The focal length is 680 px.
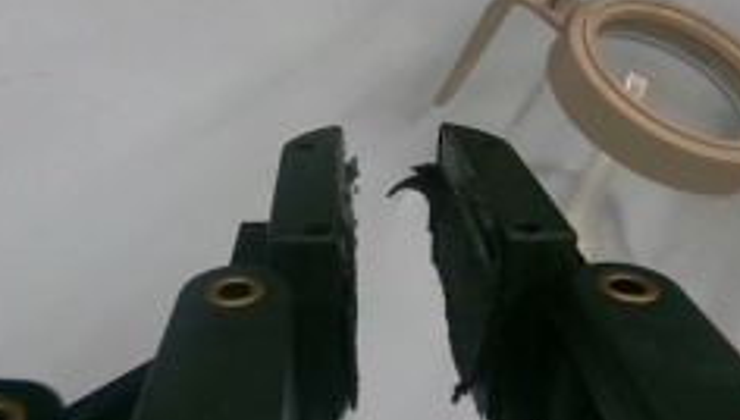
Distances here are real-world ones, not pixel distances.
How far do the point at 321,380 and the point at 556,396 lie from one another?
2.8cm

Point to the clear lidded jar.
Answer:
[669,92]

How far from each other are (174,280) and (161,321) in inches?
0.64

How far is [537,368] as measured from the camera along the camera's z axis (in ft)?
0.279

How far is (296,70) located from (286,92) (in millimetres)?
17

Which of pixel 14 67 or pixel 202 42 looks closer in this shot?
pixel 14 67

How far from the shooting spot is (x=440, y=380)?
239 millimetres

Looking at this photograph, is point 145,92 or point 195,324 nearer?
point 195,324

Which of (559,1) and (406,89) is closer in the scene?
(559,1)

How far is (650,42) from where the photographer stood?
24.6 centimetres

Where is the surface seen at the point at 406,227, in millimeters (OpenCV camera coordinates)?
(14, 7, 275)

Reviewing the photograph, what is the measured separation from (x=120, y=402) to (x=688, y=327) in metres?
0.057

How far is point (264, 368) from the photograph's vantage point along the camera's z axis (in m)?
0.063

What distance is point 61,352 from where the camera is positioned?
20.6 centimetres

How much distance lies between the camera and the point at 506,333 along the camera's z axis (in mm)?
84

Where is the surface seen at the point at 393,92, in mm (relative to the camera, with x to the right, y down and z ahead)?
(11, -56, 322)

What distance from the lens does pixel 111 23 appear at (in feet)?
0.980

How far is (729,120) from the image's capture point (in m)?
0.237
